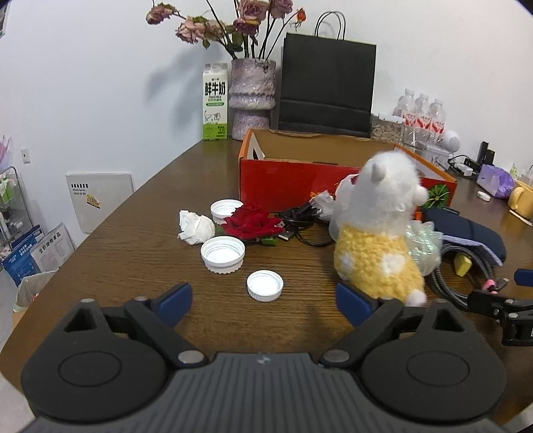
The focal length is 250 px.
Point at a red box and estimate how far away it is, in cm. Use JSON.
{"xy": [283, 180], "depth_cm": 29.3}
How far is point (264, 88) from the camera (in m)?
0.602
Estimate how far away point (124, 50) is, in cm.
63.5
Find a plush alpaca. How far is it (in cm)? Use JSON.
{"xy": [380, 240], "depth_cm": 17.8}
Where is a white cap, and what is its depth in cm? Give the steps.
Pixel: (265, 285)
Edge pixels: (246, 286), (283, 286)
Span in pixels = 283 - 246 = 37 px
True span ~ 3.1 cm
Depth = focal length * true span / span in pixels = 250 * 3.1 / 37 = 20.9 cm
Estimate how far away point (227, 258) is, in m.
0.226
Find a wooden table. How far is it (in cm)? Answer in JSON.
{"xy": [133, 253], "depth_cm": 24.4}
